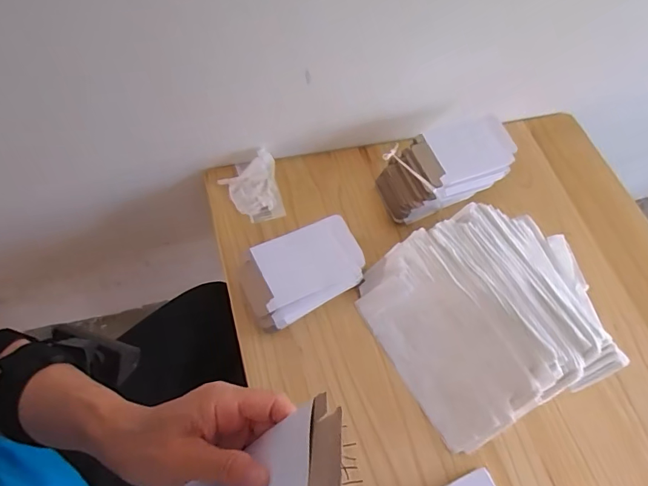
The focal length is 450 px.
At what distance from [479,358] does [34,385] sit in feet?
1.68

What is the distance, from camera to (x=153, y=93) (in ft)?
2.07

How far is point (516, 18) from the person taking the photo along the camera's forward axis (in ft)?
2.51

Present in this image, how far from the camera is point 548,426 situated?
23.53 inches

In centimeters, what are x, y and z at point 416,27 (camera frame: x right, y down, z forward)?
(14.7, -34.0, 70.6)

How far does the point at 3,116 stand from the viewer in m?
0.62

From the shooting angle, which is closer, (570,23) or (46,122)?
(46,122)

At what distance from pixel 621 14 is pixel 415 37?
408 mm

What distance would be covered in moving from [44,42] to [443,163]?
568mm

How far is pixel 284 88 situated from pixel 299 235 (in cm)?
22.4

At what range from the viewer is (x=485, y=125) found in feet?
2.41

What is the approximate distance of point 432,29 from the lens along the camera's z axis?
719mm

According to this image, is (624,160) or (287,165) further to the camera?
(624,160)

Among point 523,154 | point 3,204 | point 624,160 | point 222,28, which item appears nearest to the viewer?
point 222,28

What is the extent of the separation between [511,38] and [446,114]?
16.8 cm

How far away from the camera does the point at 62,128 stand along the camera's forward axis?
67.3cm

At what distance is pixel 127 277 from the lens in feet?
3.29

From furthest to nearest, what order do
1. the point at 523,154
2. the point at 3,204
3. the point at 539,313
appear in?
the point at 523,154 > the point at 3,204 > the point at 539,313

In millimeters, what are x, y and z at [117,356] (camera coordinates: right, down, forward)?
(-170, 93, 367)

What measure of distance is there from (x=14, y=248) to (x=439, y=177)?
0.77 m

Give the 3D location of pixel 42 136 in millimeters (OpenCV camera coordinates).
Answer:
(-424, -161, 673)

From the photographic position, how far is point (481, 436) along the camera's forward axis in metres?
0.58
